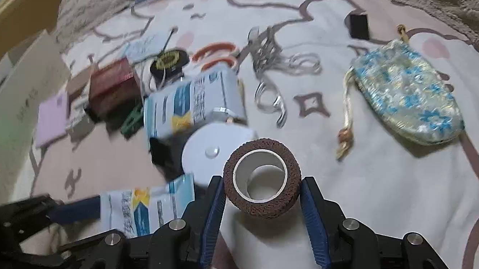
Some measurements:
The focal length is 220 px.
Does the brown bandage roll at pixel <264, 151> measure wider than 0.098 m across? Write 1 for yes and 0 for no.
0
